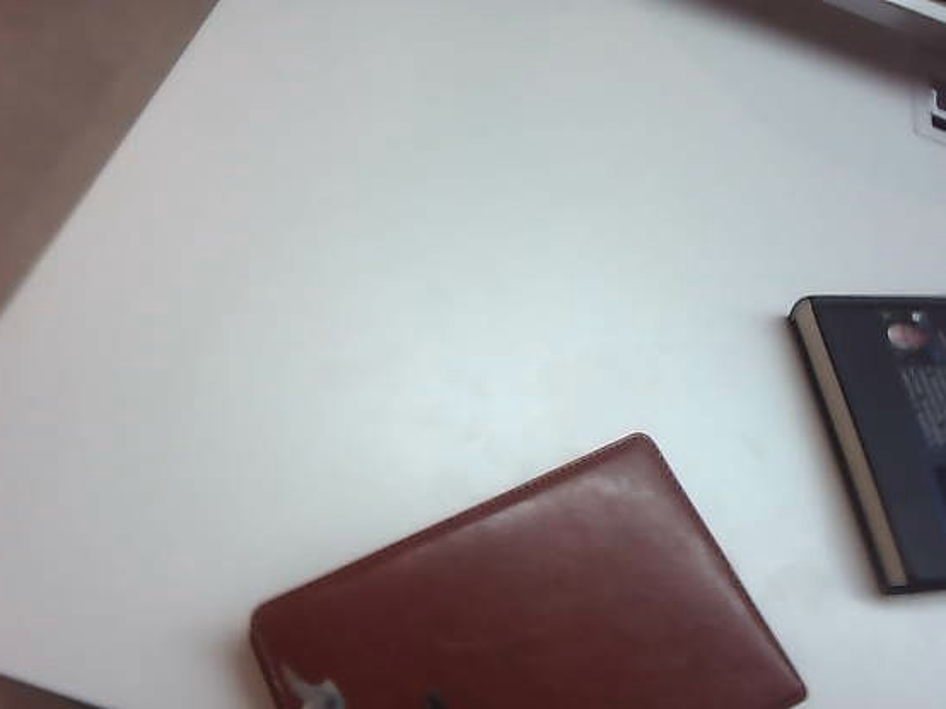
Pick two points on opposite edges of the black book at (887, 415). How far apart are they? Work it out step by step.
Real span ≈ 18.4 cm
Edges: (887, 296), (887, 593)
Apparent span = 593 - 296 = 297 px
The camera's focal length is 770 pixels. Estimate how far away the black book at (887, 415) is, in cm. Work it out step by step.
Distance from the camera = focal length × real span / apparent span = 770 × 18.4 / 297 = 47.7 cm
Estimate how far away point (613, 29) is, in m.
0.588
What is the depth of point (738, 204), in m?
0.531
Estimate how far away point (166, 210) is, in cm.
43.8
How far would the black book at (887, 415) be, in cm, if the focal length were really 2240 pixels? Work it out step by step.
Distance from the camera = focal length × real span / apparent span = 2240 × 18.4 / 297 = 138.8 cm
